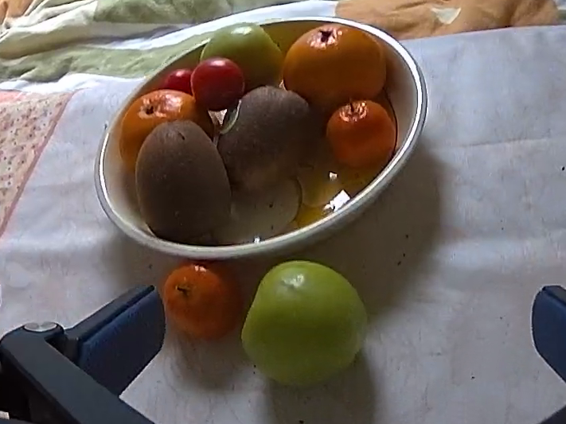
**Question:** Work out how far the loose green apple is from the camera's viewpoint. No need to be exact. Reply in plain English.
**Answer:** Maybe 24 cm.

**Question:** Depth estimate for the loose mandarin, please. No need to be exact. Reply in plain English.
**Answer:** Maybe 27 cm.

**Question:** Report the depth value at the white bowl seen at <407, 140>. No need to be exact. Reply in plain English.
**Answer:** About 30 cm from the camera.

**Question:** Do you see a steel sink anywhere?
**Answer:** No.

